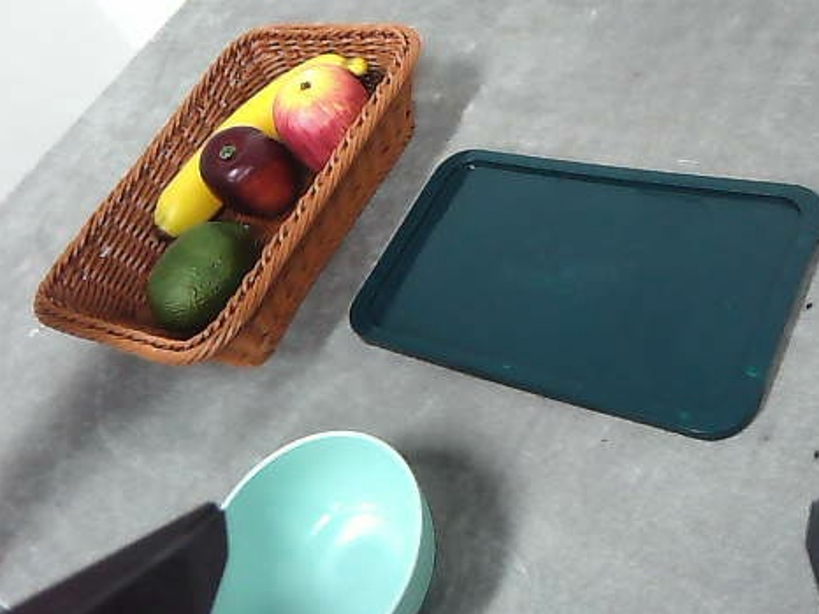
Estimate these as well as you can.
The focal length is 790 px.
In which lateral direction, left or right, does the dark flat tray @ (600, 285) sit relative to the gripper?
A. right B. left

A

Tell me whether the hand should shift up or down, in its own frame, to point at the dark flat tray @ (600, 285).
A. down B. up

A

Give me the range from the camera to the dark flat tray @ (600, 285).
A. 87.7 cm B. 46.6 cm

B

